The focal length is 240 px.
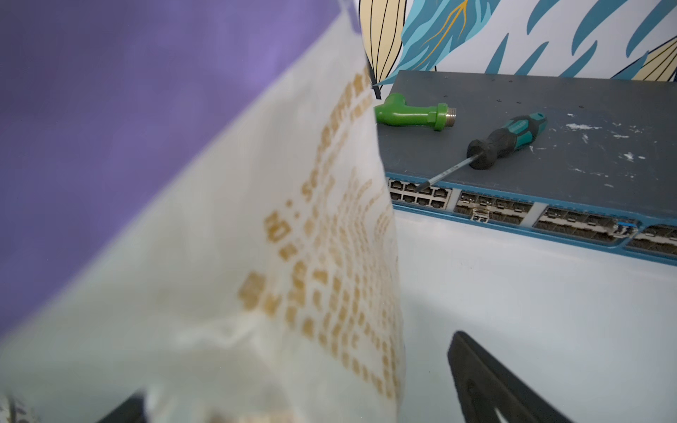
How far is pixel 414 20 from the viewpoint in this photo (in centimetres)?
39.3

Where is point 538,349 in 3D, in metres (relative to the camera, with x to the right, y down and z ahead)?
(0.143, 0.091, 0.164)

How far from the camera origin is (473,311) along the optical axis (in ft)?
0.603

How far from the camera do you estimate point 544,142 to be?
25.6cm

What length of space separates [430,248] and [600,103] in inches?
12.22

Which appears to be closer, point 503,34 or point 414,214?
point 414,214

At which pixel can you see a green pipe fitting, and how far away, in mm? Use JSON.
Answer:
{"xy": [410, 114], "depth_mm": 278}

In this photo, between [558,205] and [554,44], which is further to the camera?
[554,44]

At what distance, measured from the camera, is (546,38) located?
0.353 m

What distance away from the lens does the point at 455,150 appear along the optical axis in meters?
0.252

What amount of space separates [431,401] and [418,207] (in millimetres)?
156

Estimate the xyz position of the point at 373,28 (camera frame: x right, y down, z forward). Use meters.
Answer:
(0.071, -0.294, 0.418)

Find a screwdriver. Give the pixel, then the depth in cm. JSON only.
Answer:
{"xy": [506, 141], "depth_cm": 22.0}

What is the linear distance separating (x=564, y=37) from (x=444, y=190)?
0.335 metres

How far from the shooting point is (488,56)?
38.9 cm

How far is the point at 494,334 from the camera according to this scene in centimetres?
17.2

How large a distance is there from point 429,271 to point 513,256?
79 millimetres

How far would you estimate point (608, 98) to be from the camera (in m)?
0.313

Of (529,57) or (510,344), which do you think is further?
(529,57)
